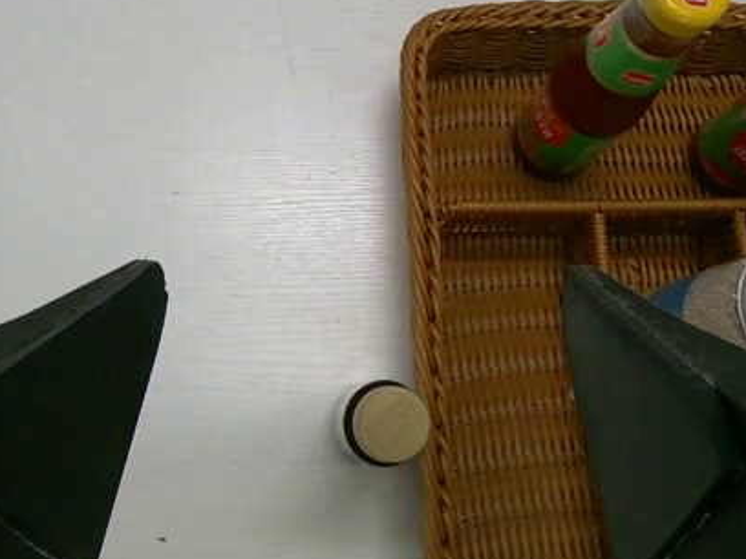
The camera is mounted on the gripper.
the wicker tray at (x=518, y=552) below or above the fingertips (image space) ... below
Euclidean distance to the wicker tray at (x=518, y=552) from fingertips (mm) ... 312
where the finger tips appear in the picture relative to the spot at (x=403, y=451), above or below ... above
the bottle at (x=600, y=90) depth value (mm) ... 339
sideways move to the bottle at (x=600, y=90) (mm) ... right 106
